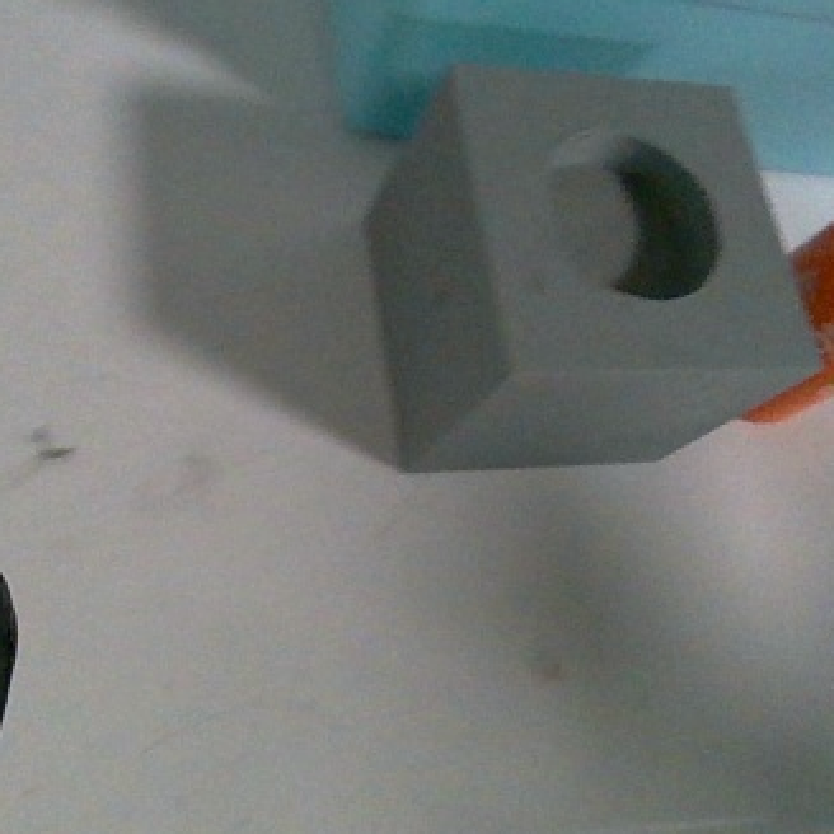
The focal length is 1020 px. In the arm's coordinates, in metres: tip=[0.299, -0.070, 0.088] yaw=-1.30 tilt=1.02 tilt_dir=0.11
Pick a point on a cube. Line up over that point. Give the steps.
Cube: at (588, 301)
Where the gripper would land: (156, 776)
Error right in the picture ≈ 0.081 m
Error up in the picture ≈ 0.101 m
Picture right, in the arm's axes = (cos(yaw), sin(yaw)) = (cos(-1.30), sin(-1.30)) = (0.267, -0.964)
Picture up, in the arm's axes = (-sin(yaw), cos(yaw)) = (0.964, 0.267)
Move = error right × picture right + error up × picture up = 0.081 × (0.267, -0.964) + 0.101 × (0.964, 0.267) = (0.119, -0.051) m
Goal = tip + move = (0.299, -0.070) + (0.119, -0.051) = (0.418, -0.121) m
Distance to move = √(0.119² + (-0.051)²) = 0.129 m
Lined up to begin with (within 0.02 m)? 0.129 ≥ 0.02, so no
